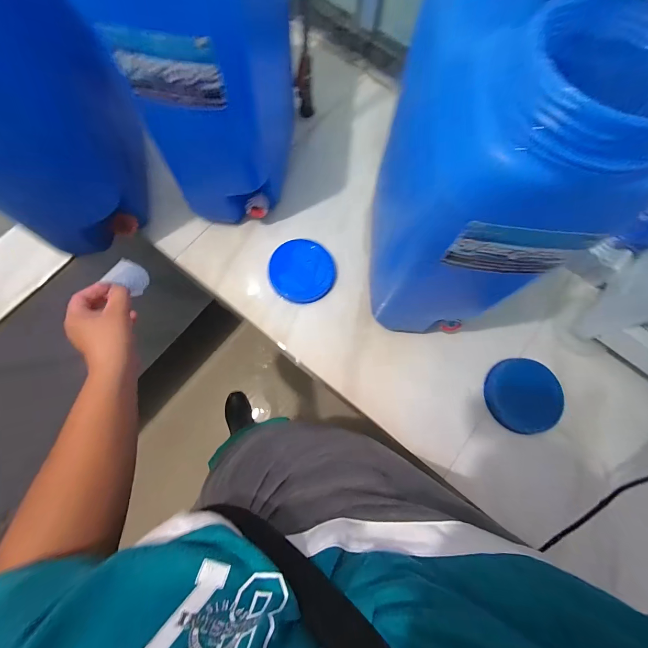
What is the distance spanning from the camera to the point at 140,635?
0.17m

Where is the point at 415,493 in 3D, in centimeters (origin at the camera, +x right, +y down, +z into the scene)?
(9.7, 17.9, 33.7)

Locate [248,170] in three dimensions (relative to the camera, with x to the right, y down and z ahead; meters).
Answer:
(-0.118, -0.241, 0.502)

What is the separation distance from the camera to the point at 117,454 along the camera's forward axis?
38.6 cm

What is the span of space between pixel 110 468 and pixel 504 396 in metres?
0.56

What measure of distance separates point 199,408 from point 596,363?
1.37 metres

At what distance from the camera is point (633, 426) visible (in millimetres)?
531

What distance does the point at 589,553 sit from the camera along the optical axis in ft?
1.68

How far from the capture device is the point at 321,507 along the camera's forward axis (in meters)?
0.31

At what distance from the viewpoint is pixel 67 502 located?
335mm

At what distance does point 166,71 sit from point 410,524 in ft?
1.64

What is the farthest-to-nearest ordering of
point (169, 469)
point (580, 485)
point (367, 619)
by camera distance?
1. point (169, 469)
2. point (580, 485)
3. point (367, 619)

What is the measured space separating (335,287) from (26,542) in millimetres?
496

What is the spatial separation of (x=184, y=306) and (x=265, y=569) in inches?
39.35

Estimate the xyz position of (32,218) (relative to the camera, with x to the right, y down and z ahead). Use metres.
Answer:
(-0.435, -0.157, 0.477)

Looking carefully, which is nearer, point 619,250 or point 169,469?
point 619,250

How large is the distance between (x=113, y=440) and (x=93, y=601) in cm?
23.3

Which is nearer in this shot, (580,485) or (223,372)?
(580,485)

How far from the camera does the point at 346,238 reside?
0.60 meters

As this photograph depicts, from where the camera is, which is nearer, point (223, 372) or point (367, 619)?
point (367, 619)

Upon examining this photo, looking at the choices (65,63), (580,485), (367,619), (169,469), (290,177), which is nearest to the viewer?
(367,619)

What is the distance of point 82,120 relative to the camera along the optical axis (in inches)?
16.97

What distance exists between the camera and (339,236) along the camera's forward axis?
0.61 m
